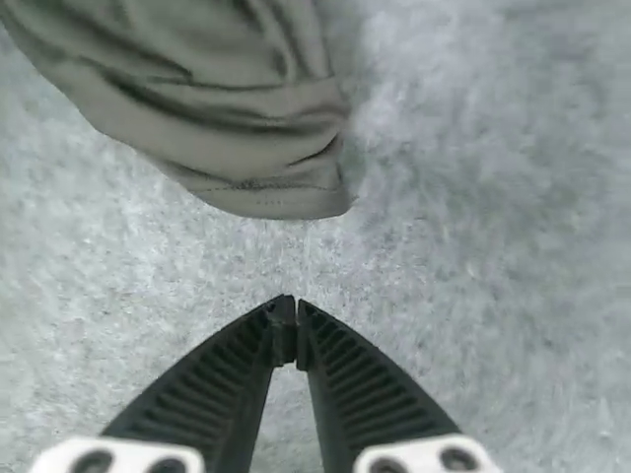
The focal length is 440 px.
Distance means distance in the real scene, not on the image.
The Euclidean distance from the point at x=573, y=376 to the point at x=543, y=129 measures 110mm.
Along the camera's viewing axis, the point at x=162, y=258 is 178mm out.
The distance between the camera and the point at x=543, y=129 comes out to 170mm.
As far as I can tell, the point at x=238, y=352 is 105mm from the camera.
